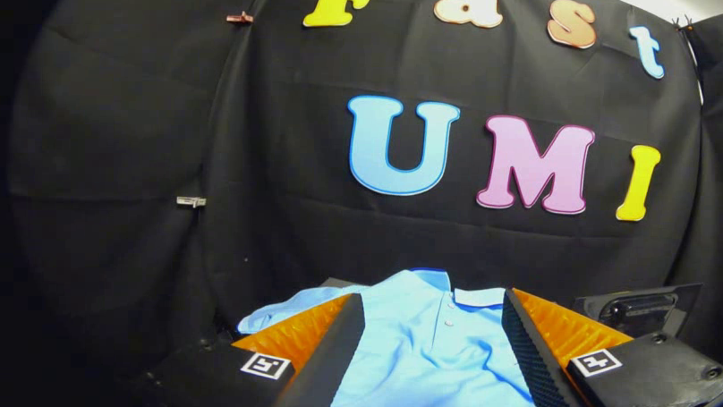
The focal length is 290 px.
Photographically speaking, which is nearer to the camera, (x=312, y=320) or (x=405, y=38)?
(x=312, y=320)

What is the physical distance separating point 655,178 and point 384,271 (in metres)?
1.065

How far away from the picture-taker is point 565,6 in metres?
0.622

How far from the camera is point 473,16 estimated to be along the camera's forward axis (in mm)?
729

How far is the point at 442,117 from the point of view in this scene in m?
0.793

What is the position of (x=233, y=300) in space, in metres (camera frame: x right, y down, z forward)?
(-0.536, 0.450, 1.009)

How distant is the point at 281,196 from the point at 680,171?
1541 millimetres

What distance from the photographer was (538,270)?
77.8cm

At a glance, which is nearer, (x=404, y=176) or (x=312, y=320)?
(x=312, y=320)

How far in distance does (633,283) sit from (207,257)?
1.601m

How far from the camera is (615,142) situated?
0.667 m

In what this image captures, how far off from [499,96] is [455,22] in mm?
344

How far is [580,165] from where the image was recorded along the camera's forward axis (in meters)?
0.710

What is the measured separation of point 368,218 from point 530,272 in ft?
1.809

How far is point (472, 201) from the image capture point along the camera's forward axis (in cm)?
80.3

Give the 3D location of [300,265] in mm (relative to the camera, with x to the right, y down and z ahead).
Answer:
(-217, 242, 953)

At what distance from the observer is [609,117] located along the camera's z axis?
659 millimetres

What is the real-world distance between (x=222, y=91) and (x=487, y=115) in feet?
3.077

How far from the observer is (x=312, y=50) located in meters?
0.864

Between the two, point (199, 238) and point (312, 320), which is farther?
point (199, 238)

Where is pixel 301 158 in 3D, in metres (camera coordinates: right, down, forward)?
(-0.195, -0.156, 0.903)
